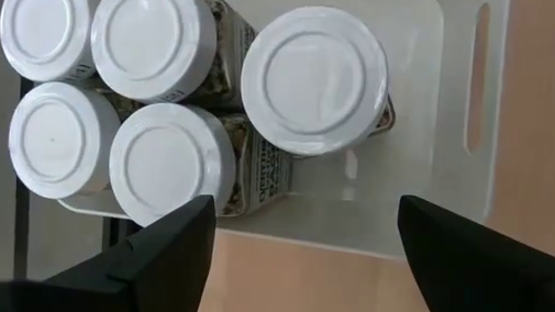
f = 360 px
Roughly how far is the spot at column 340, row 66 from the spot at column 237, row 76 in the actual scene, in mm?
Roughly 55 mm.
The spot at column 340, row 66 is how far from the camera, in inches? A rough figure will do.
4 in from the camera.
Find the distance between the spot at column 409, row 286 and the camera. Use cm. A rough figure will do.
Close to 20 cm.
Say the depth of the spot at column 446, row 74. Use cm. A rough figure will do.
Estimated at 19 cm.
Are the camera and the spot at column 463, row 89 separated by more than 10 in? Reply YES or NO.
NO
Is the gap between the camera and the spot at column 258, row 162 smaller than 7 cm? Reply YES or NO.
NO
